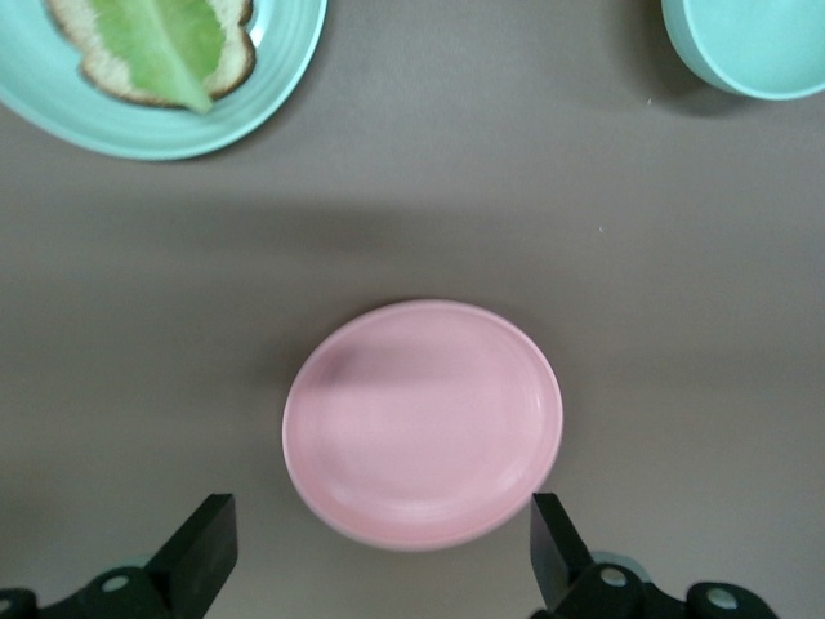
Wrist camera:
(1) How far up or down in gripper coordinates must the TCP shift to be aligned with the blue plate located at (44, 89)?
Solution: 17.4 cm up.
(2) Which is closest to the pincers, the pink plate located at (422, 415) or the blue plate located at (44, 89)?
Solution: The pink plate.
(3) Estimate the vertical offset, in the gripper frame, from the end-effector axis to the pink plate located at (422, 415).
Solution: 3.1 cm down.
